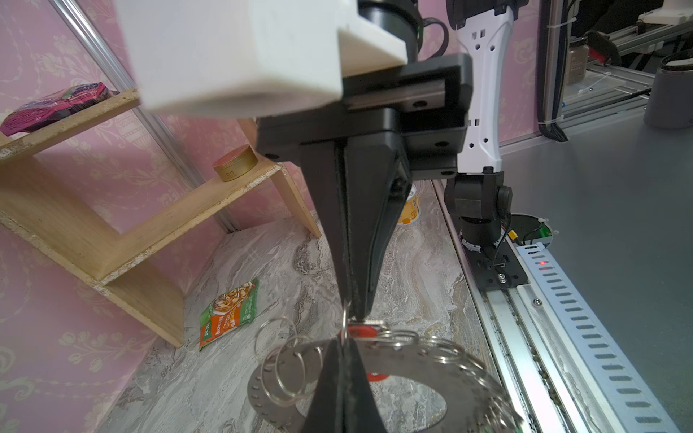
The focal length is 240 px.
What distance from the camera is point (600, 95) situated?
0.65 metres

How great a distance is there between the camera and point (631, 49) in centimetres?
76.8

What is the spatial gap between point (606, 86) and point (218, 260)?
1.21 m

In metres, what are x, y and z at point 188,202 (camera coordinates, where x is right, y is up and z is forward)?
(-0.363, 0.021, 0.567)

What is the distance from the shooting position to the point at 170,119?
717mm

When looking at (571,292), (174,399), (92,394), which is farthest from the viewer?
(92,394)

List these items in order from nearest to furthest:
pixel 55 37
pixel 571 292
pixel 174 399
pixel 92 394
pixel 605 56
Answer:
pixel 571 292, pixel 174 399, pixel 92 394, pixel 55 37, pixel 605 56

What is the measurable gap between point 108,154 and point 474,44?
81.4 centimetres

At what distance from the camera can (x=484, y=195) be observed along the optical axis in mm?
348

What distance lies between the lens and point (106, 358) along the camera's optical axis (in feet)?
1.70

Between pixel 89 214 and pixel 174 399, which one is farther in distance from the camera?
pixel 89 214

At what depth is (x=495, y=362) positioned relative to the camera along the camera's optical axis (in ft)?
1.04

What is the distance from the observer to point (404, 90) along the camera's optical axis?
3.96 inches

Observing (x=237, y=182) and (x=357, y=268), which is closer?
(x=357, y=268)

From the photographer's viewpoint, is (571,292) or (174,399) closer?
(571,292)

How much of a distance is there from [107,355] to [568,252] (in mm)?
901

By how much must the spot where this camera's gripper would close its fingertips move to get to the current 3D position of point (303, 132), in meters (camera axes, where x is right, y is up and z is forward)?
(-0.018, 0.085, 0.017)

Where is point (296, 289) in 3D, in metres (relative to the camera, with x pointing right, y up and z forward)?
(-0.105, -0.159, 0.539)

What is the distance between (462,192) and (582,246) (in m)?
0.21

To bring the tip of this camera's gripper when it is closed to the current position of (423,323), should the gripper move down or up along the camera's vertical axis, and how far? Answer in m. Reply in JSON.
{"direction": "down", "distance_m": 0.113}

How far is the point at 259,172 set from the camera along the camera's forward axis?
54.5 cm

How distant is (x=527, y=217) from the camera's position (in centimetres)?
45.0

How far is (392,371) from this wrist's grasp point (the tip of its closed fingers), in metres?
0.04

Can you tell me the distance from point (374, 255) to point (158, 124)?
33.59 inches

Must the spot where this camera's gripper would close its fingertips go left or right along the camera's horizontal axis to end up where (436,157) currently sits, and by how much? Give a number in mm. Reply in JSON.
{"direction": "right", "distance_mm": 52}

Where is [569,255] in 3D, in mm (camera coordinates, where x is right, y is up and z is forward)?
(350, -62, 376)

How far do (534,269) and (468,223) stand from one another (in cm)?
11.4
